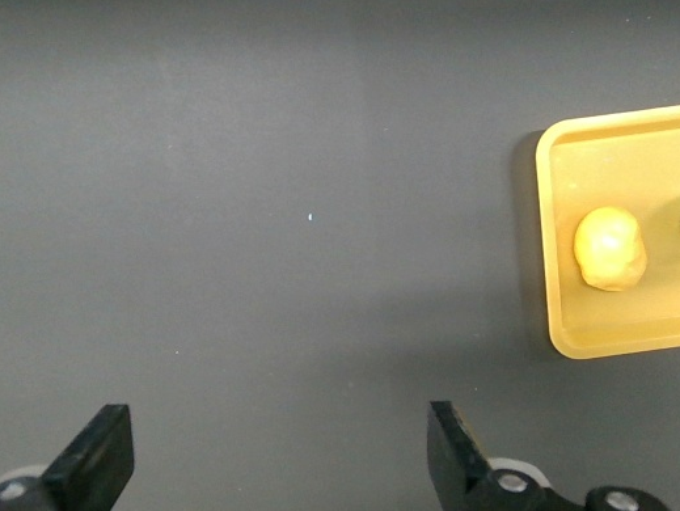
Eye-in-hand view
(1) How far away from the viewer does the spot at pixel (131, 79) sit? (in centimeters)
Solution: ~53.6 cm
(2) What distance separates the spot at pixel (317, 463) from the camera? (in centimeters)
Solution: ~60.7 cm
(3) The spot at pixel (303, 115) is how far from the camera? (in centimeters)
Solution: ~55.3 cm
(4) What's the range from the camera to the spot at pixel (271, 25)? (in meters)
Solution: ~0.538 m
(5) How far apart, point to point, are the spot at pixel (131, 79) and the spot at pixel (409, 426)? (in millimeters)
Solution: ~505 mm
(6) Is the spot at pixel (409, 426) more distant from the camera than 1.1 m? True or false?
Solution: False
